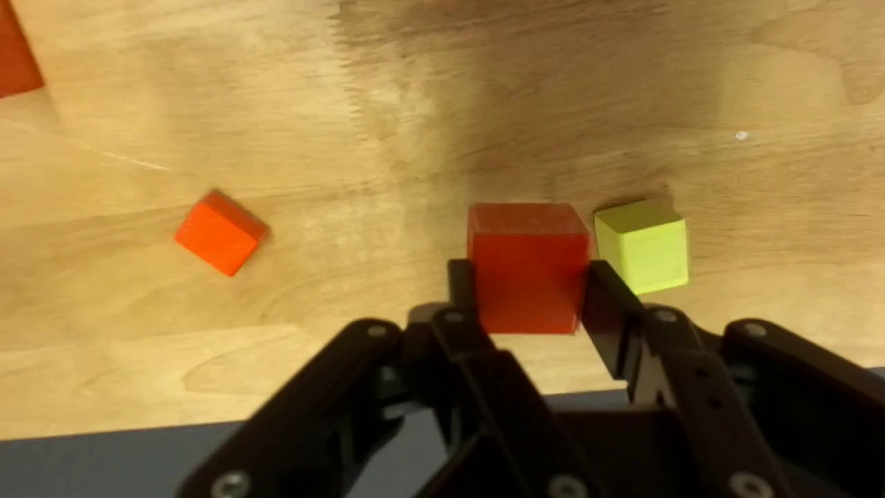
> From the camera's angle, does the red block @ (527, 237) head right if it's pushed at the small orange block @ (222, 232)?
no
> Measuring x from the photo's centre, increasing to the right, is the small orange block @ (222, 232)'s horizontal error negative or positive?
negative
